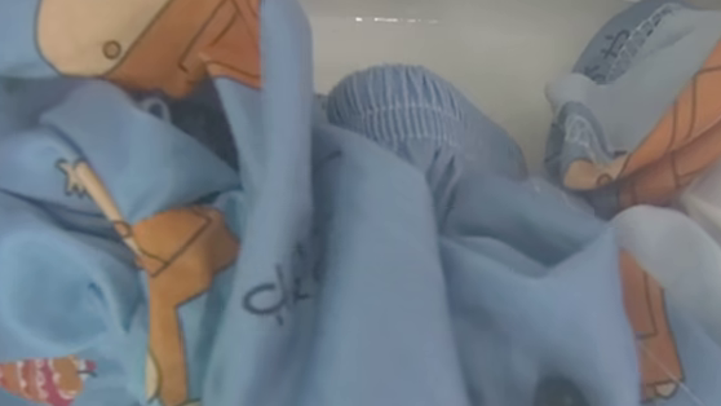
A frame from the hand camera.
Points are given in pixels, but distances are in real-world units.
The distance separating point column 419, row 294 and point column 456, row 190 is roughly 3 cm.
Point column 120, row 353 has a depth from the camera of 11 cm.
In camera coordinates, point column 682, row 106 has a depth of 12 cm.
